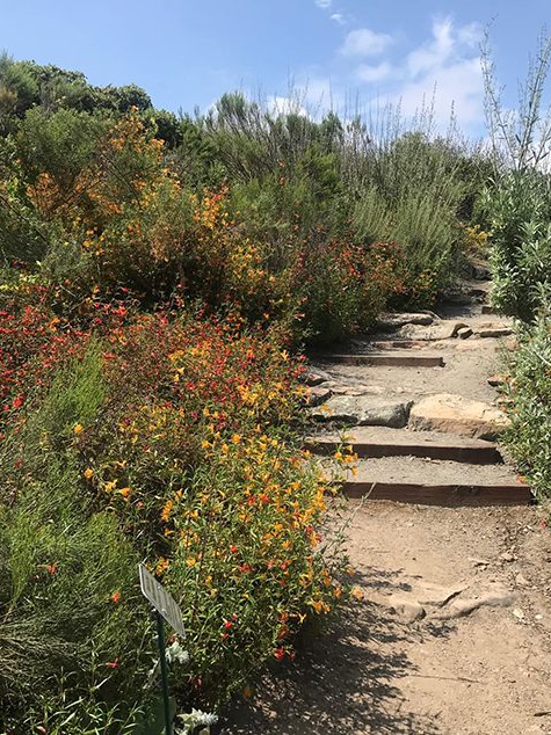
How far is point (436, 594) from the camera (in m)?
3.180
